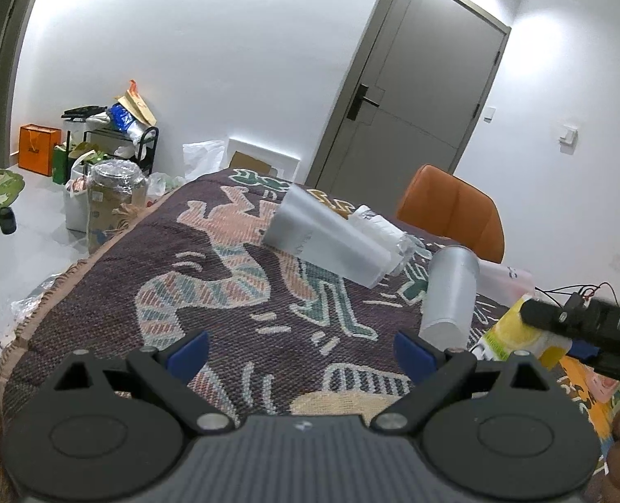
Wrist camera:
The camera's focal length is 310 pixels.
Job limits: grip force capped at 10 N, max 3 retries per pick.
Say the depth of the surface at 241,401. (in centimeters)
Looks like 18.5 centimetres.
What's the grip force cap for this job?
10 N
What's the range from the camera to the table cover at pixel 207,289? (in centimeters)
Around 27.3 centimetres.
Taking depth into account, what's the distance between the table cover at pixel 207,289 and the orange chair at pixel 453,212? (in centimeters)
Close to 92.6 centimetres.
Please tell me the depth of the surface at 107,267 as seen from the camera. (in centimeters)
It's about 24.1 centimetres away.
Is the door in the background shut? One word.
Yes
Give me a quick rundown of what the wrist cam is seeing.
The gripper is facing a table draped in a dark patterned cloth, with several translucent cylindrical containers lying or standing on it. Behind the table there's a chair back, a closed door and pale walls. Bags and other household items are piled on the floor to the left.
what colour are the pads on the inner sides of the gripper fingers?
Dark blue
